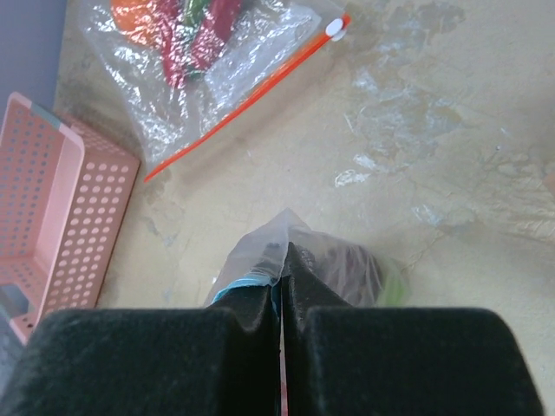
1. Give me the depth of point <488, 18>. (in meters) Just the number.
0.261
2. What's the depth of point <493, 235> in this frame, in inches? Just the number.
10.2
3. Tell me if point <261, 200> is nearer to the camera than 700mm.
yes
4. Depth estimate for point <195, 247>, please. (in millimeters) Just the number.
411
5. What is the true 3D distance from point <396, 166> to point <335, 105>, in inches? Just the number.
3.3
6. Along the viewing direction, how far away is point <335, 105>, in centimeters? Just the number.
32.3
